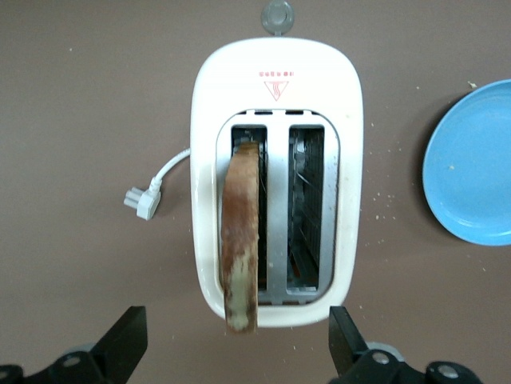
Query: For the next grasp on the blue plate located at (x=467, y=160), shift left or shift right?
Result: right
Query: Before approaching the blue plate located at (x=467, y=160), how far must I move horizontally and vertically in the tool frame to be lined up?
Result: right by 26.7 centimetres, up by 8.6 centimetres
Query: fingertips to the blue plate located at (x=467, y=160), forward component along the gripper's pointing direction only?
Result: 22.2 centimetres
